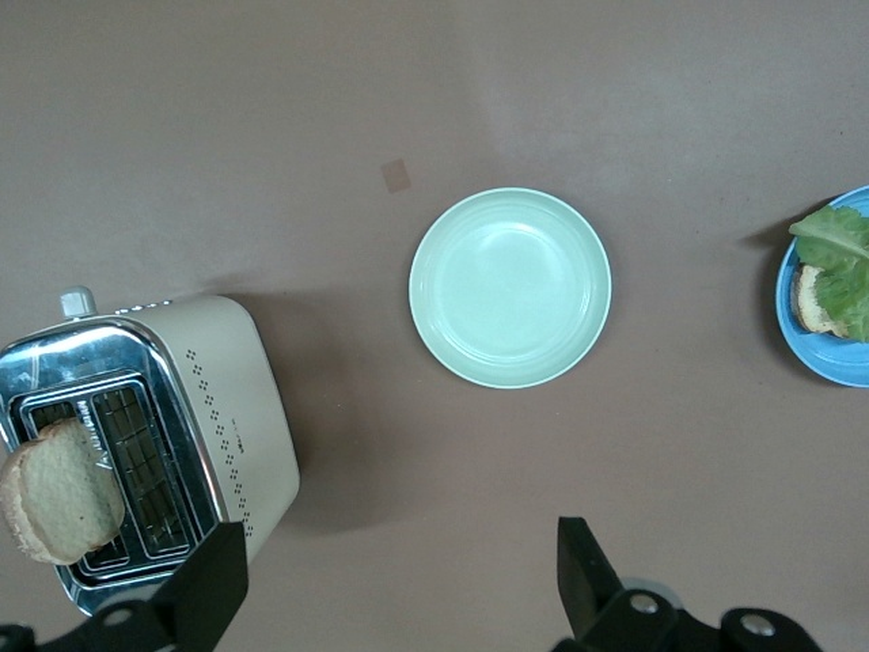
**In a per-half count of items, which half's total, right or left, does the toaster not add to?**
right

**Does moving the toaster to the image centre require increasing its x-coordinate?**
yes

